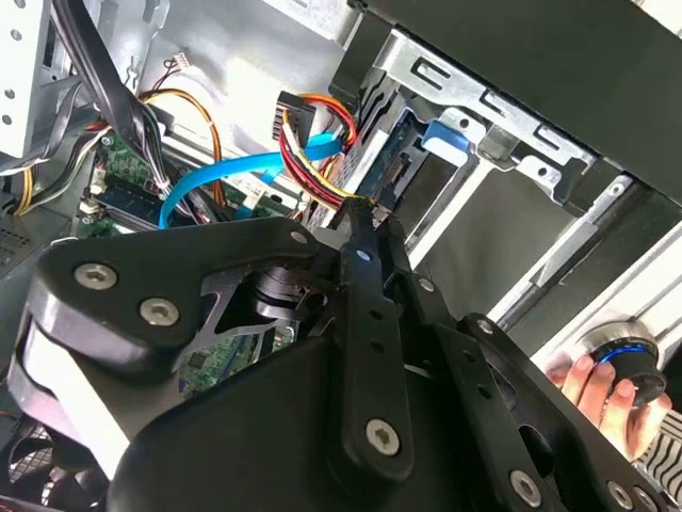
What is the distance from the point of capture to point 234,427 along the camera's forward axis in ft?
0.201

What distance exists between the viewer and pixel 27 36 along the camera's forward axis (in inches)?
5.27

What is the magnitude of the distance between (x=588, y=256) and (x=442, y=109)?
0.253ft

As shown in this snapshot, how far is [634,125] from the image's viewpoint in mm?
131

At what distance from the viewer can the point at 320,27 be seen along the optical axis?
4.86 inches

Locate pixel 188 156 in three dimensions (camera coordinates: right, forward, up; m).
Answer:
(-0.112, 0.314, 0.073)

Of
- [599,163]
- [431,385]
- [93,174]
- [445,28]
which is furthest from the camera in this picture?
[93,174]

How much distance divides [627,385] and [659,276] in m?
0.100

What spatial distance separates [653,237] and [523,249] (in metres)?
0.065

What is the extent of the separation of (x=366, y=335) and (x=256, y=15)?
25.8cm

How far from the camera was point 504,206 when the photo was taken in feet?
0.807

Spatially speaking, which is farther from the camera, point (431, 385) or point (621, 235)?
point (621, 235)

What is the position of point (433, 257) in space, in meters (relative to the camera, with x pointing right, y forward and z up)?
(0.069, 0.312, -0.003)

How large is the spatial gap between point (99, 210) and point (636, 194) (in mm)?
327

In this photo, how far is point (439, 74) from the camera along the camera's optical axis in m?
0.129

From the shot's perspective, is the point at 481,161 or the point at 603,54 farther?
the point at 481,161

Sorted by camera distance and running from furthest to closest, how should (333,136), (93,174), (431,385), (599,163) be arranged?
1. (93,174)
2. (333,136)
3. (599,163)
4. (431,385)

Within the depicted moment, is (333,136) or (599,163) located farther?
(333,136)

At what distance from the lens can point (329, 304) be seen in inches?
3.98

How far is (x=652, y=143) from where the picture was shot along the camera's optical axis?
0.134 metres

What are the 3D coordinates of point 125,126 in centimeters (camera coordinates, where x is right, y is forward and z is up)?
(-10.3, 20.3, 6.2)

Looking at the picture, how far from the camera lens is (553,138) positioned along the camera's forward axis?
0.139 m

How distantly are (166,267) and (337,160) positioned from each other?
16.8 centimetres
